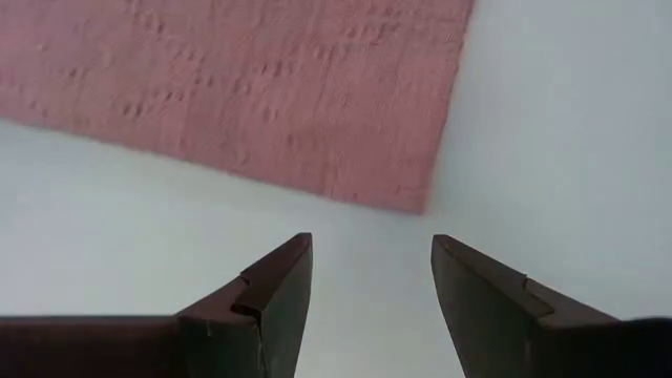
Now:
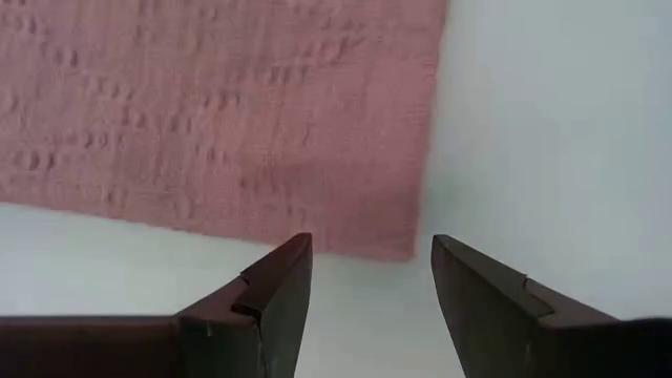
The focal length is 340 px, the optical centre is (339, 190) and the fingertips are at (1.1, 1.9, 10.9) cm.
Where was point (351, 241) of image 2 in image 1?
[374, 193]
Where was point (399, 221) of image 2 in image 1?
[416, 177]
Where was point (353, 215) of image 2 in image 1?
[376, 171]
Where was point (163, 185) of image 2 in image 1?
[224, 135]
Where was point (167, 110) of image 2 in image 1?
[232, 74]
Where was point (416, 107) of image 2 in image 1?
[438, 86]
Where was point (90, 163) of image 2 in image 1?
[169, 113]
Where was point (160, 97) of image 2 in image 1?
[227, 62]
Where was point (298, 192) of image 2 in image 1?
[335, 149]
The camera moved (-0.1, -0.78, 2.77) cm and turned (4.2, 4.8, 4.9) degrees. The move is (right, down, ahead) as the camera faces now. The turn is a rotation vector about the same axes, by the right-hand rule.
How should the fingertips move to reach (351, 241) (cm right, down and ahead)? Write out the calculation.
In image 1: (374, 193)
Lens distortion: small
Without the rotation = (374, 193) rotated by (-4.2, -4.8, -4.9) degrees = (347, 216)
Disparity in y = 216 - 241 = -25 px
Pixels from centre = 216 - 190 = 26 px
Depth = (focal length * move down - pixels from centre * move ahead) / disparity = (340 * (-0.78) - 26 * 2.77) / (-25) = (-265.2 - 72.02) / (-25) = -337.22 / (-25) = 13.5 cm
Right of the camera = (x - centre x) * depth / focal length = (351 - 339) * 13.5 / 340 = 0.5 cm
Down from the camera = (y - centre y) * depth / focal length = (241 - 190) * 13.5 / 340 = 2.0 cm
Offset = (right, down, depth) - fingertips = (0.5, 2.0, 13.5) - (1.1, 1.9, 10.9) = (-0.6, 0.1, 2.6) cm
Between the fingers? no
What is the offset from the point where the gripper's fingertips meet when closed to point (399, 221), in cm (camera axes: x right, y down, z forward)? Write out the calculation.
In image 1: (416, 177)
Lens distortion: small
Without the rotation = (416, 177) rotated by (-4.2, -4.8, -4.9) degrees = (386, 197)
Disparity in y = 197 - 221 = -24 px
Pixels from centre = 197 - 190 = 7 px
Depth = (focal length * move down - pixels from centre * move ahead) / disparity = (340 * (-0.78) - 7 * 2.77) / (-24) = (-265.2 - 19.39) / (-24) = -284.59 / (-24) = 11.9 cm
Right of the camera = (x - centre x) * depth / focal length = (399 - 339) * 11.9 / 340 = 2.1 cm
Down from the camera = (y - centre y) * depth / focal length = (221 - 190) * 11.9 / 340 = 1.1 cm
Offset = (right, down, depth) - fingertips = (2.1, 1.1, 11.9) - (1.1, 1.9, 10.9) = (1.0, -0.8, 1.0) cm
Between the fingers? maybe
